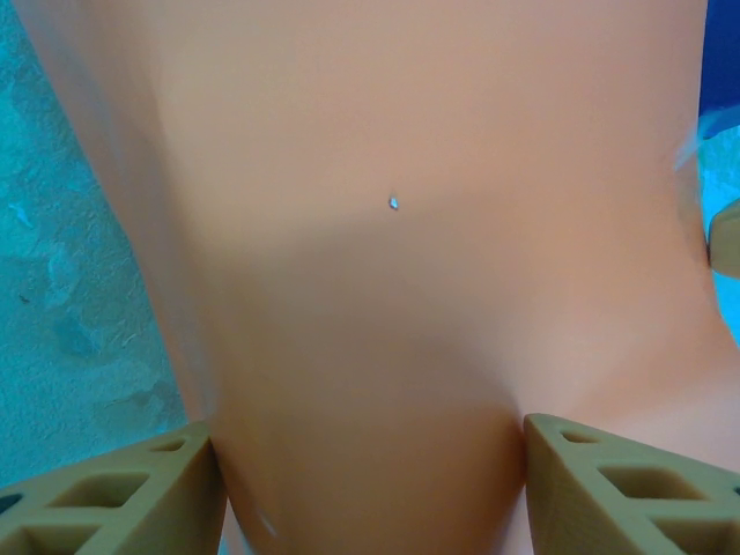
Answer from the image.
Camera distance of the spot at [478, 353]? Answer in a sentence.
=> The scene depth at the spot at [478, 353] is 104 mm.
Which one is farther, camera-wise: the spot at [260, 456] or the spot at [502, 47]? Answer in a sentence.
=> From the camera's viewpoint, the farther of the spot at [260, 456] and the spot at [502, 47] is the spot at [502, 47].
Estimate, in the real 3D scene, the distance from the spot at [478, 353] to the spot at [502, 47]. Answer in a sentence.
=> A straight line from the spot at [478, 353] to the spot at [502, 47] would be 77 mm long.
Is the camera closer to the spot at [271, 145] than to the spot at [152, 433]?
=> Yes
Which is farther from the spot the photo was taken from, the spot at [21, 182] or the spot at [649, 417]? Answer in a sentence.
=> Between the spot at [21, 182] and the spot at [649, 417], the one lying at greater depth is the spot at [649, 417].
